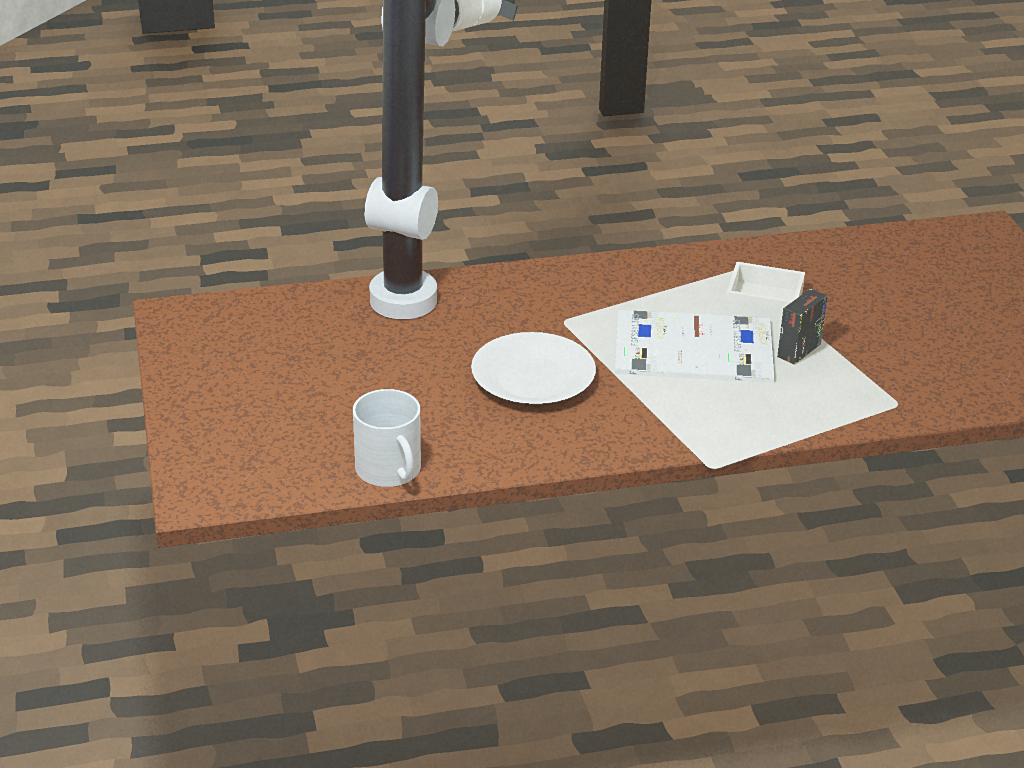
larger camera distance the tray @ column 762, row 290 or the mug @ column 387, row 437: the tray
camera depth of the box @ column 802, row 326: 2.67m
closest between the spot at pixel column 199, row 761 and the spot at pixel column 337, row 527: the spot at pixel column 199, row 761
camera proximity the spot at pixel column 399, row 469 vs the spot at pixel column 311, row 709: the spot at pixel column 399, row 469
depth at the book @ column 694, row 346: 2.72m
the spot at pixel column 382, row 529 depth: 3.54m
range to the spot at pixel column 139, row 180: 4.64m
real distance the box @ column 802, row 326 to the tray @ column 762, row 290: 0.21m
